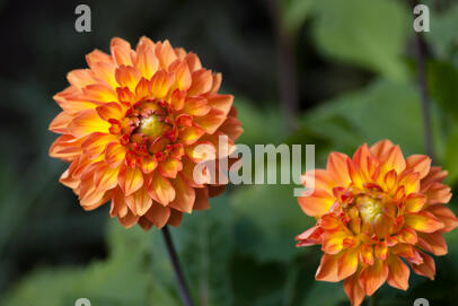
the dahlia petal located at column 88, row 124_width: 0.014 m
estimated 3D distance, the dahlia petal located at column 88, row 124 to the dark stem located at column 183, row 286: 0.114 m
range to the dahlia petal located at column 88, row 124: 0.453 m
